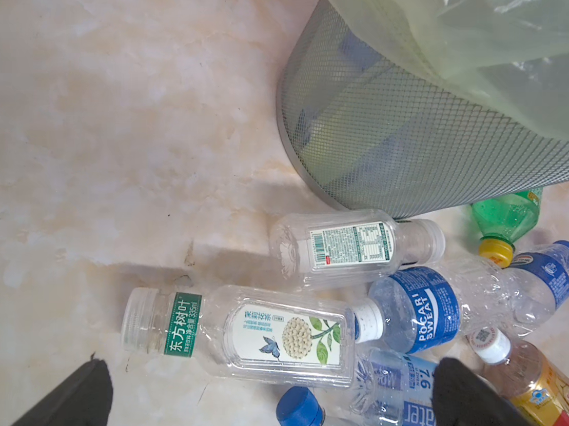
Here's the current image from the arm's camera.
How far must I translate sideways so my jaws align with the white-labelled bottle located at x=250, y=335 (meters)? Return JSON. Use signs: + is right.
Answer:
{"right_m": -0.010}
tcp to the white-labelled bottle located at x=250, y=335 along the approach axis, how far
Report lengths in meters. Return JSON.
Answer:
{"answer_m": 0.103}
